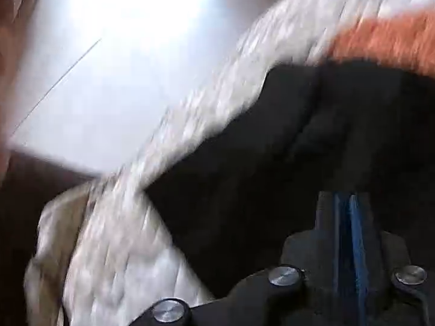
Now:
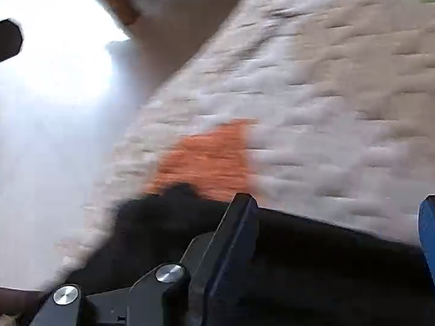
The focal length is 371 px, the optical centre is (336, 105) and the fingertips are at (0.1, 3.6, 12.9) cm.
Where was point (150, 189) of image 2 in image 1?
[323, 59]
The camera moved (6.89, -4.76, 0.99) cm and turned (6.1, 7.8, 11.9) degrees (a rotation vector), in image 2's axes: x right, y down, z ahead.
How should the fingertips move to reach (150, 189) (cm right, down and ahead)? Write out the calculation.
Match in image 1: (323, 59)
Lens distortion: too large to triangulate
Depth by eye: about 19.3 cm
Right of the camera: about -10.9 cm
Down from the camera: about 4.9 cm
Offset = (right, down, depth) - fingertips = (-10.9, 4.9, 19.3) - (0.1, 3.6, 12.9) = (-11.0, 1.3, 6.4) cm
Would the fingertips close on that exact spot? no
